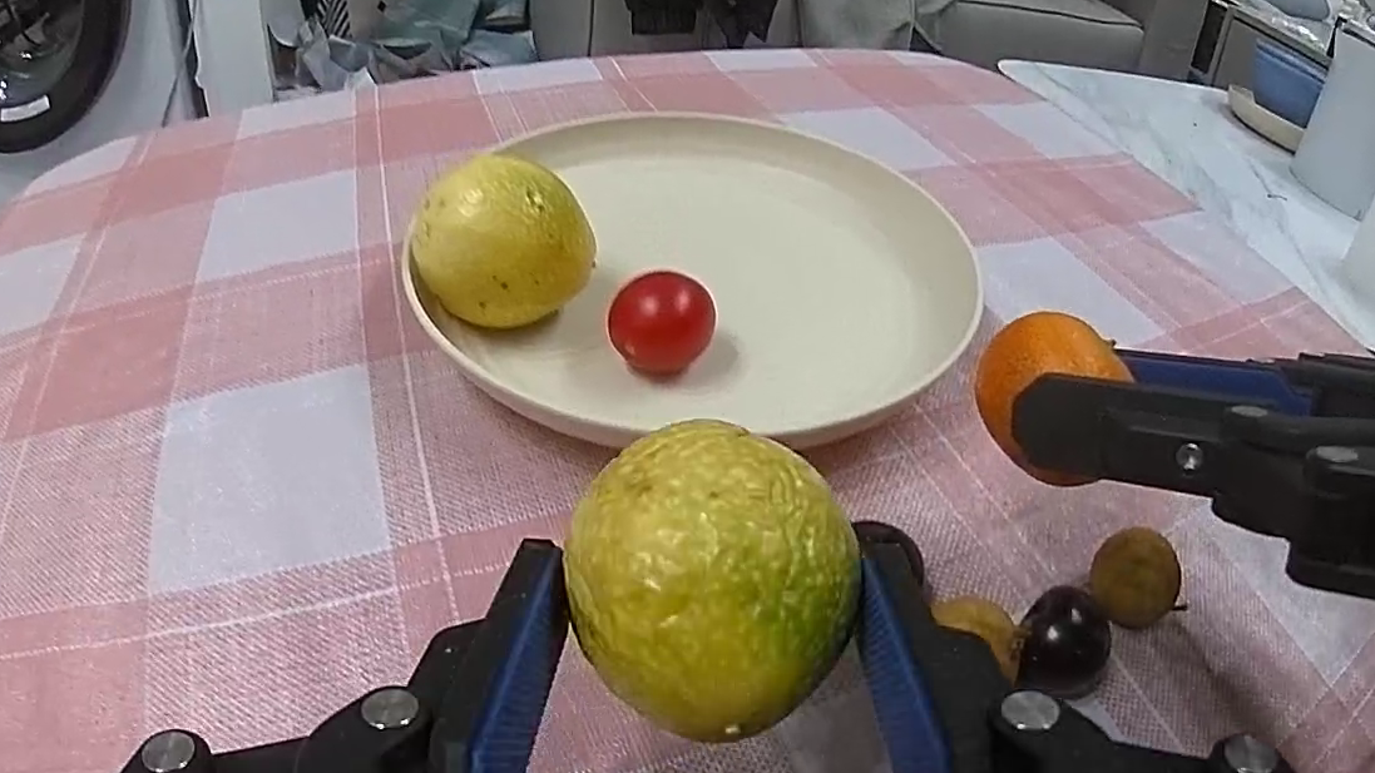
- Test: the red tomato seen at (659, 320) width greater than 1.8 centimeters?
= Yep.
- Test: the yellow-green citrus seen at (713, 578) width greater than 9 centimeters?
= Nope.
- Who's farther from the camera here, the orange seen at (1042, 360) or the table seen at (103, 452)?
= table
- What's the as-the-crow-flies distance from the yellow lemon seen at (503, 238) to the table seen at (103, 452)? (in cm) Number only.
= 15.0
